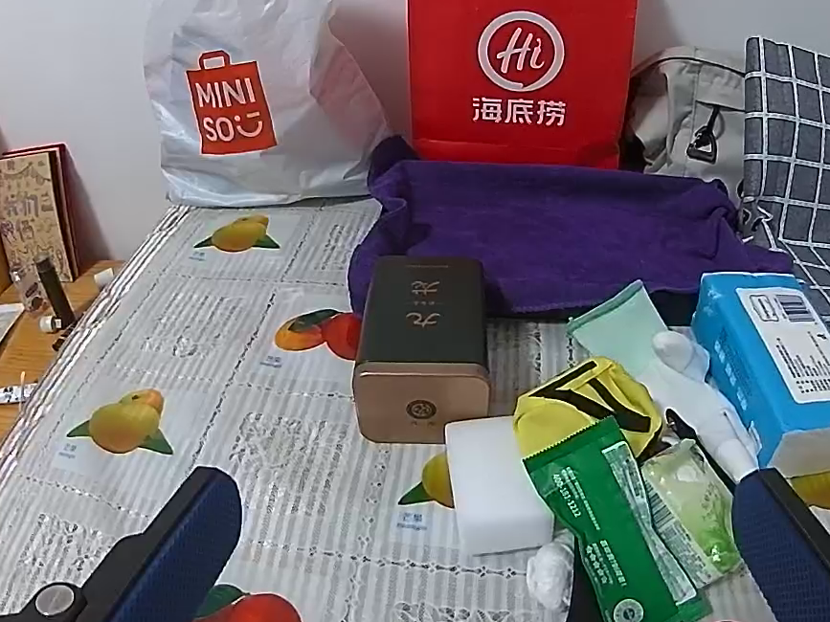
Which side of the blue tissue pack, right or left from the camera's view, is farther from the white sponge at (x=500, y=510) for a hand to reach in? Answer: Right
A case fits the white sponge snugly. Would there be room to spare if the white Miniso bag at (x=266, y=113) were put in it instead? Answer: No
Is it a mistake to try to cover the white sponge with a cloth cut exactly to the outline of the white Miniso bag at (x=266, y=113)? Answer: No
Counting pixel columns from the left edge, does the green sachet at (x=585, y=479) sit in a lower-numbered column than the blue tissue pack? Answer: Yes
